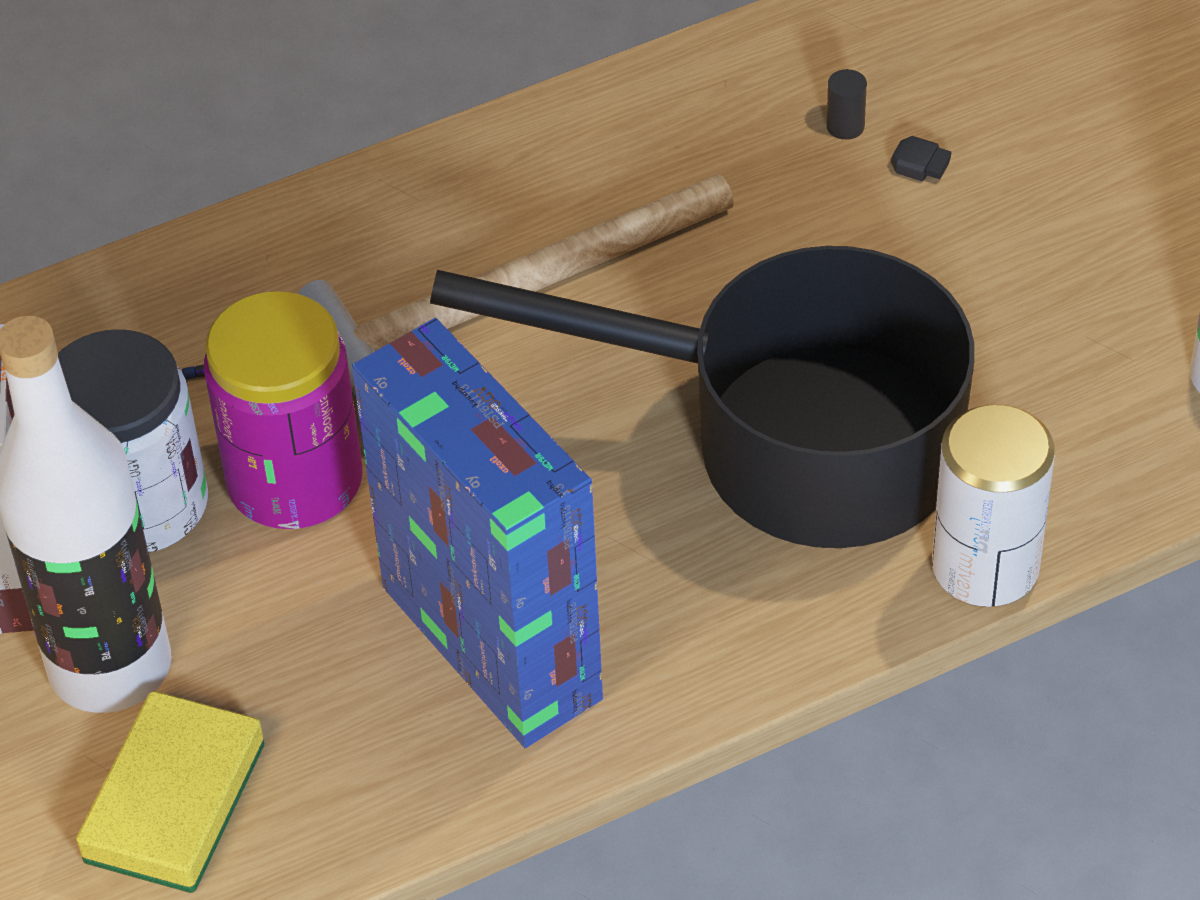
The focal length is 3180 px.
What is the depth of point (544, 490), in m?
1.737
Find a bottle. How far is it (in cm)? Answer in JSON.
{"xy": [76, 536], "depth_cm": 178.0}
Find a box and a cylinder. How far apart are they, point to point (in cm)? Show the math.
Box: pixel (482, 530), depth ≈ 175.3 cm
Cylinder: pixel (846, 104), depth ≈ 216.8 cm
Offset across the image ≈ 36.4 cm
Depth offset = 216.8 - 175.3 = 41.5 cm
Straight-line distance = √(offset across the image² + depth offset²) = √(36.4² + 41.5²) = 55.2 cm
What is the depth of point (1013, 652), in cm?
280.4
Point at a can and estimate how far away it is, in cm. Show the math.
Pixel: (992, 504)
Edges: (937, 498), (1046, 512)
Span in the image = √((1046 - 937)² + (512 - 498)²) = 110 px
Real span ≈ 6.5 cm
Depth = focal length · real span / span in the image = 3180 · 6.5 / 110 = 187.9 cm
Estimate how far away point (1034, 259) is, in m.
2.120
